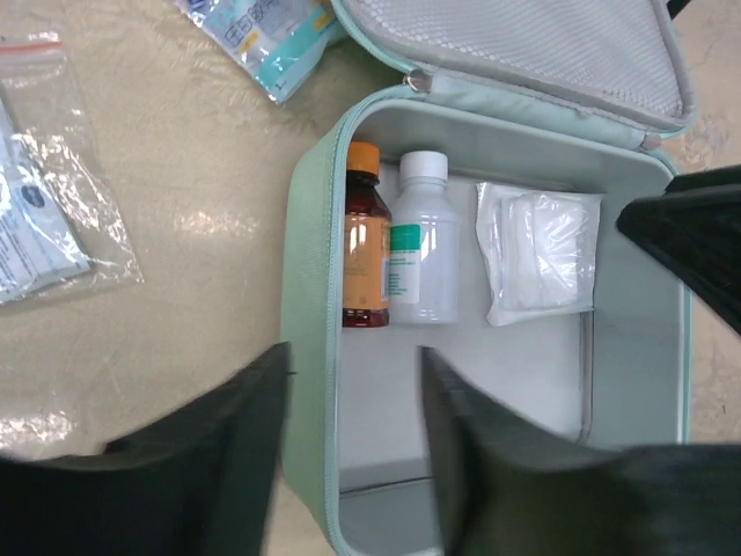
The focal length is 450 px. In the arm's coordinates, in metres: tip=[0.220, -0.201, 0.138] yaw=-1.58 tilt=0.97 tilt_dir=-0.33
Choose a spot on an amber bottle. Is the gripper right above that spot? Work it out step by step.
Amber bottle: pixel (366, 211)
Where the gripper would land: (288, 339)
Gap right in the picture ≈ 0.037 m
Gap up in the picture ≈ 0.065 m
Picture right, in the arm's axes = (cos(yaw), sin(yaw)) = (cos(-1.58), sin(-1.58)) = (-0.009, -1.000)
Picture up, in the arm's axes = (-sin(yaw), cos(yaw)) = (1.000, -0.009)
Move = gap right × picture right + gap up × picture up = 0.037 × (-0.009, -1.000) + 0.065 × (1.000, -0.009) = (0.065, -0.038) m
Goal = tip + move = (0.220, -0.201) + (0.065, -0.038) = (0.285, -0.239) m
Length of the move = √(0.065² + (-0.038)²) = 0.075 m
Lined up (within 0.02 m)? 0.075 ≥ 0.02, so no
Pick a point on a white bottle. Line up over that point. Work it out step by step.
White bottle: pixel (425, 231)
Where the gripper would land: (288, 339)
Gap right in the picture ≈ 0.073 m
Gap up in the picture ≈ 0.058 m
Picture right, in the arm's axes = (cos(yaw), sin(yaw)) = (cos(-1.58), sin(-1.58)) = (-0.009, -1.000)
Picture up, in the arm's axes = (-sin(yaw), cos(yaw)) = (1.000, -0.009)
Move = gap right × picture right + gap up × picture up = 0.073 × (-0.009, -1.000) + 0.058 × (1.000, -0.009) = (0.057, -0.074) m
Goal = tip + move = (0.220, -0.201) + (0.057, -0.074) = (0.277, -0.275) m
Length of the move = √(0.057² + (-0.074)²) = 0.093 m
Lined up already (within 0.02 m)? 0.093 ≥ 0.02, so no
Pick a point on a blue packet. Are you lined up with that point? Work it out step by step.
Blue packet: pixel (276, 39)
Where the gripper would land: (288, 339)
Gap right in the picture ≈ -0.005 m
Gap up in the picture ≈ 0.164 m
Picture right, in the arm's axes = (cos(yaw), sin(yaw)) = (cos(-1.58), sin(-1.58)) = (-0.009, -1.000)
Picture up, in the arm's axes = (-sin(yaw), cos(yaw)) = (1.000, -0.009)
Move = gap right × picture right + gap up × picture up = -0.005 × (-0.009, -1.000) + 0.164 × (1.000, -0.009) = (0.164, 0.004) m
Goal = tip + move = (0.220, -0.201) + (0.164, 0.004) = (0.384, -0.197) m
Length of the move = √(0.164² + 0.004²) = 0.164 m
Lined up (within 0.02 m)? 0.164 ≥ 0.02, so no
